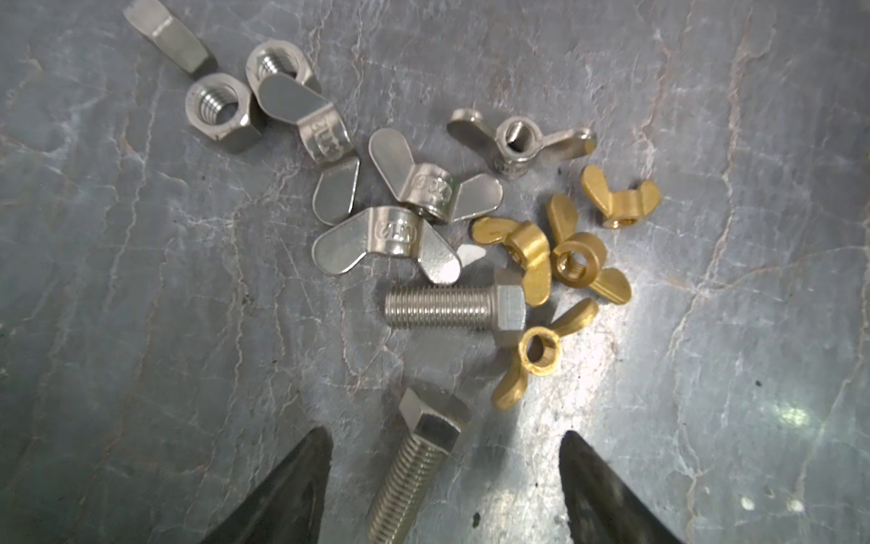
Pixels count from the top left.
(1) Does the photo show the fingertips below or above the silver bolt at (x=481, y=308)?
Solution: The fingertips appear below the silver bolt at (x=481, y=308) in the photo.
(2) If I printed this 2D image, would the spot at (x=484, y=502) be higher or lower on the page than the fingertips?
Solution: The spot at (x=484, y=502) is lower in the 2D image.
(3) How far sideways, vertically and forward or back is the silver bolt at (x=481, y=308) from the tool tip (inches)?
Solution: Roughly 0.5 inches right, 1.2 inches up and 0.9 inches forward.
